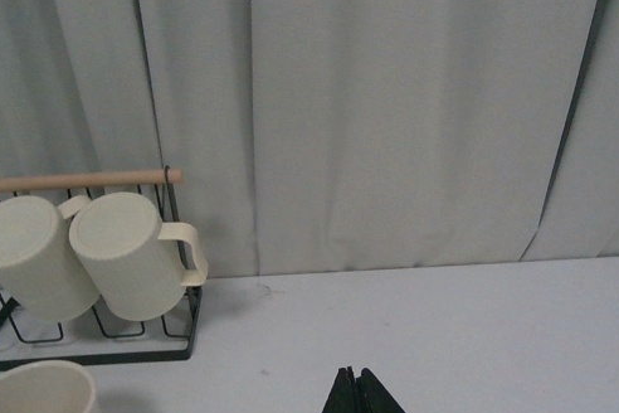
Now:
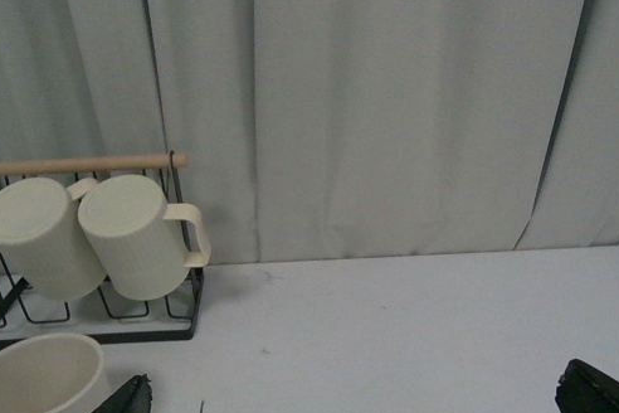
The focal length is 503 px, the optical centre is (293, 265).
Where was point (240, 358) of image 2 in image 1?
[239, 379]
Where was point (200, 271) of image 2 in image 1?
[198, 287]
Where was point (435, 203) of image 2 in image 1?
[440, 214]
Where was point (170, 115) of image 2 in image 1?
[165, 127]
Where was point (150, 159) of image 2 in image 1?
[144, 175]
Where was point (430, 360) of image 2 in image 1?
[436, 381]
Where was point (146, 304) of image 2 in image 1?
[142, 323]
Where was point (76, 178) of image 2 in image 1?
[68, 194]
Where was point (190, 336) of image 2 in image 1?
[187, 356]
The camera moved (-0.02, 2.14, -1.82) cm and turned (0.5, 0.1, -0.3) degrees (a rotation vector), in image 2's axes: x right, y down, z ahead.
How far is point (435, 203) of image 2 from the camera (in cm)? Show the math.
Same point in image 1: (440, 214)
Lens distortion: small
With the camera's turn undone = (440, 214) rotated by (-0.5, -0.1, 0.3) degrees = (439, 219)
Disparity in y = 219 − 203 = 16 px
Pixels from centre = 219 − 265 = -46 px
Depth = (focal length × move down − pixels from centre × move ahead) ÷ disparity = (503 × 2.14 − (-46) × (-1.82)) ÷ 16 = (1076.42 − 83.72) ÷ 16 = 992.7 ÷ 16 = 62.0 cm
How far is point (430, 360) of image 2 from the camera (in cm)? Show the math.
Same point in image 1: (436, 381)
Lens distortion: small
With the camera's turn undone = (436, 381) rotated by (-0.5, -0.1, 0.3) degrees = (435, 386)
Disparity in y = 386 − 360 = 26 px
Pixels from centre = 386 − 265 = 121 px
Depth = (focal length × move down − pixels from centre × move ahead) ÷ disparity = (503 × 2.14 − 121 × (-1.82)) ÷ 26 = (1076.42 − (-220.22)) ÷ 26 = 1296.64 ÷ 26 = 49.9 cm
